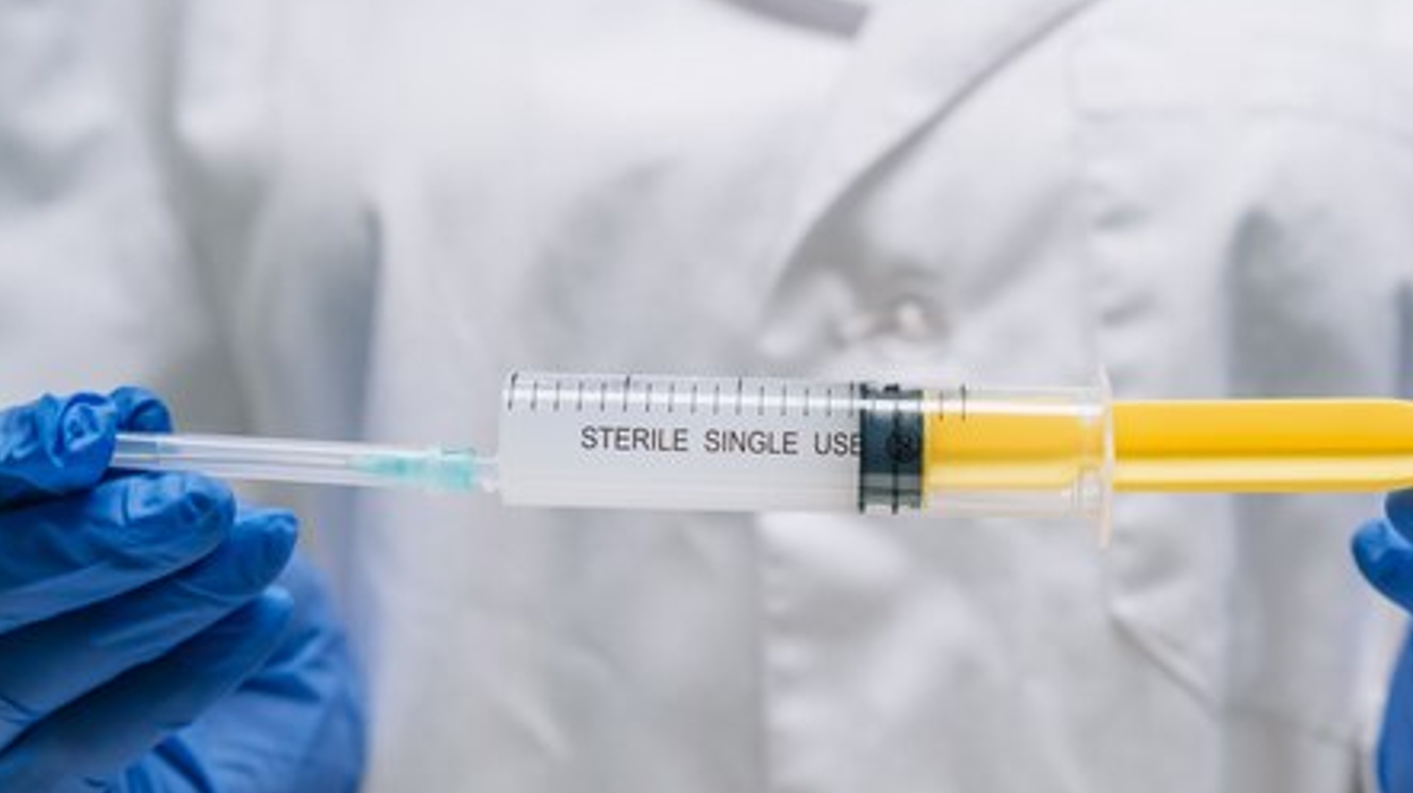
A grasp on the syringe barrel requires a jaw opening of about 1.9cm.
The real width of the syringe needle is roughly 0.6cm.
The photo places the syringe needle at a depth of 48.2cm.
Measured along its longest side, the syringe needle is about 5.7cm.
In the real world, the longest dimension of the syringe barrel is about 9.2cm.
The disposable syringe at (893, 449) has a depth from the camera of 48.3cm.
